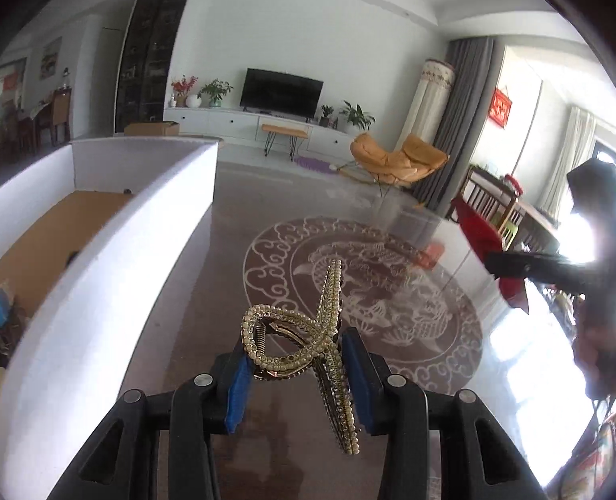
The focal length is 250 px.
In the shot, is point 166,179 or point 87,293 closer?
point 87,293

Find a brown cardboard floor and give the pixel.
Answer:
(59, 234)

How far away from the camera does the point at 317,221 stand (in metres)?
0.373

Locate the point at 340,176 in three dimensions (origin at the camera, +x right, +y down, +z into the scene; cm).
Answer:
(32.2, -73.1, 235.1)

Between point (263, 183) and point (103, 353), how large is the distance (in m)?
0.398

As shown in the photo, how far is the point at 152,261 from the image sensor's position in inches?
6.85

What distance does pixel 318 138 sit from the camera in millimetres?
2581

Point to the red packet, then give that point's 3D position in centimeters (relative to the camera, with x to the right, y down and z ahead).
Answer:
(480, 234), at (13.7, -1.6, 16.1)

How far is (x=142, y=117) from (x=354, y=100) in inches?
101.94

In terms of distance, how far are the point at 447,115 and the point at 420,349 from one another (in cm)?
294.9

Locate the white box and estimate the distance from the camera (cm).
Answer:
(115, 250), 11.5 cm

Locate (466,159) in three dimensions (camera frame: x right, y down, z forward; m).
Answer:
(1.642, -0.968, 2.055)

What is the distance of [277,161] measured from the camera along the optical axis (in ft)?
7.635

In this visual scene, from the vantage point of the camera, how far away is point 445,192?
235.6cm

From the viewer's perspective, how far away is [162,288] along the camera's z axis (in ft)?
0.657

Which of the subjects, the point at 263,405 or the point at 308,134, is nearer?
the point at 263,405

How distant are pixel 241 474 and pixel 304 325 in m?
0.108

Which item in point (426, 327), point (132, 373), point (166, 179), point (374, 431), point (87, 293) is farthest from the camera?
point (426, 327)

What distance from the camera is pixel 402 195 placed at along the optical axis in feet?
8.405

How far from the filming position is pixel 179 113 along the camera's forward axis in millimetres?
2258
